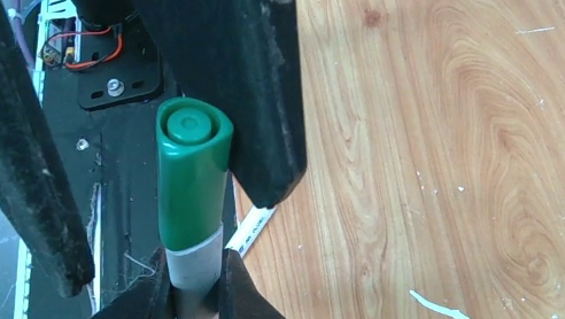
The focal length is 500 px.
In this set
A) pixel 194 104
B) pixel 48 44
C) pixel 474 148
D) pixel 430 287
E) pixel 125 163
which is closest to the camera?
pixel 194 104

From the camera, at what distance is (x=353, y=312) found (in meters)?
0.287

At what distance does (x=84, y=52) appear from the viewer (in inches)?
15.71

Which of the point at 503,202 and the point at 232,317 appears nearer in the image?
the point at 232,317

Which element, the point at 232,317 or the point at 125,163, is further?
the point at 125,163

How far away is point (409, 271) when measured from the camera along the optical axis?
29.4 centimetres

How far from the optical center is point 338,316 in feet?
0.944

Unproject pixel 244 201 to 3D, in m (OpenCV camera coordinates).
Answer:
(-0.027, 0.028, 0.330)

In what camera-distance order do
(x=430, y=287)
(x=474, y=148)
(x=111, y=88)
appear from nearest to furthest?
(x=430, y=287) → (x=474, y=148) → (x=111, y=88)

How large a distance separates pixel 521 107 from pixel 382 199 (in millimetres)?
103

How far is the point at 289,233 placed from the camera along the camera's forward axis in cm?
31.4

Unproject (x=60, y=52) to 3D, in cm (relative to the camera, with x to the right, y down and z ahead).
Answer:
(-18.9, -9.2, 40.7)

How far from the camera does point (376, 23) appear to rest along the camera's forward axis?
1.228 feet

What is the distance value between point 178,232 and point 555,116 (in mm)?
298

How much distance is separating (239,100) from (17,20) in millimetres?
438

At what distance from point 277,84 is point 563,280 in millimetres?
267

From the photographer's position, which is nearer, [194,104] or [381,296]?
[194,104]

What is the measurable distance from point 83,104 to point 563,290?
34.2 cm

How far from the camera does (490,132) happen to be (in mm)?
324

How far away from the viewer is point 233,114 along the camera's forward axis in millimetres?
80

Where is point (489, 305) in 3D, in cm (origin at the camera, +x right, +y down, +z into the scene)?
(11.2, 8.0, 27.9)

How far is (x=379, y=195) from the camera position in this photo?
31.7 cm

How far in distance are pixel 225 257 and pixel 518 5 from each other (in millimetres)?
315
